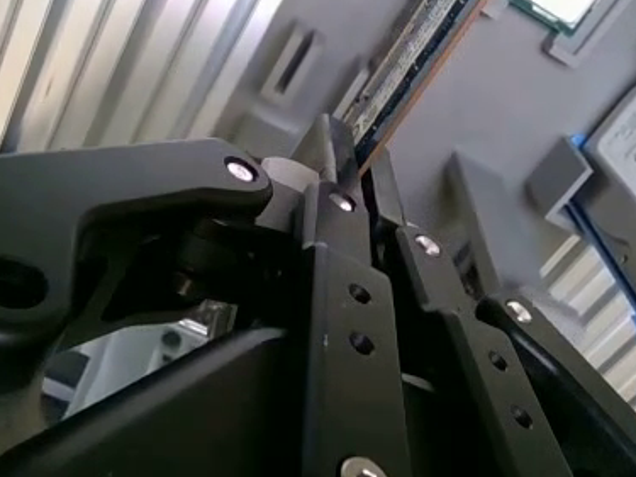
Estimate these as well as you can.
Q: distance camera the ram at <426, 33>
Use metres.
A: 0.131
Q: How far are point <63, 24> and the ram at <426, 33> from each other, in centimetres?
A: 25.3
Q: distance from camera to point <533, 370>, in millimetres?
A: 108
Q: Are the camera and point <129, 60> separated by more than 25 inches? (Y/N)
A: N.
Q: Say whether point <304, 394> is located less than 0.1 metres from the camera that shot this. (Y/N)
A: Y.
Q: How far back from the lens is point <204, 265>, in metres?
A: 0.103
